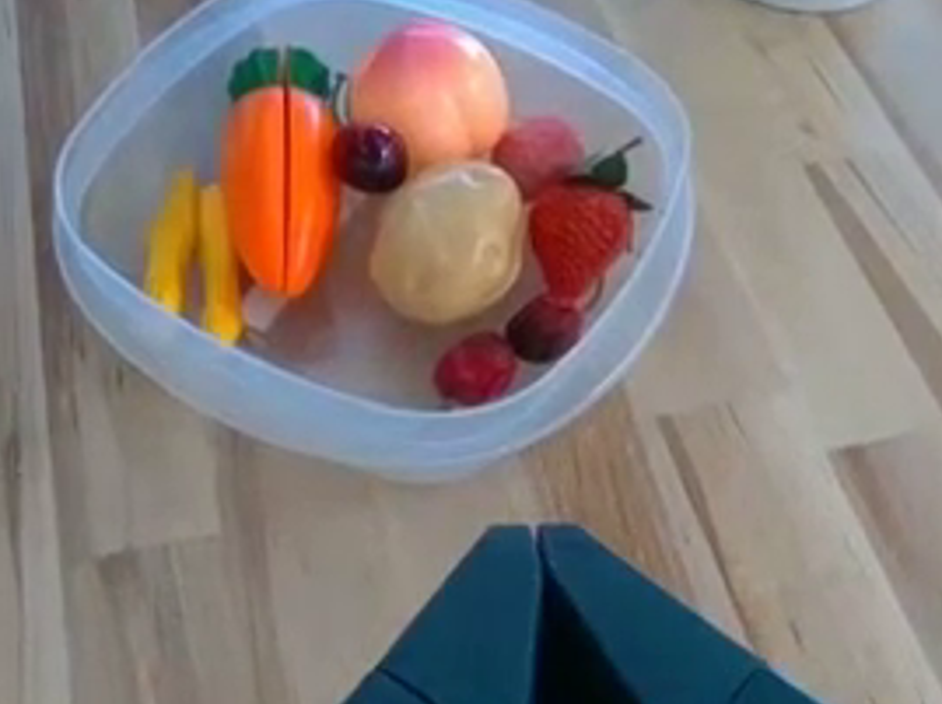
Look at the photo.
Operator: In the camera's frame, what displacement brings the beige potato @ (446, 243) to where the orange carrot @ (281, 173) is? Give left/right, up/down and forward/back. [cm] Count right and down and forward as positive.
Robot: (-5.0, -2.2, 0.9)
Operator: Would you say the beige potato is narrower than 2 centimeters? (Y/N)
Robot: N
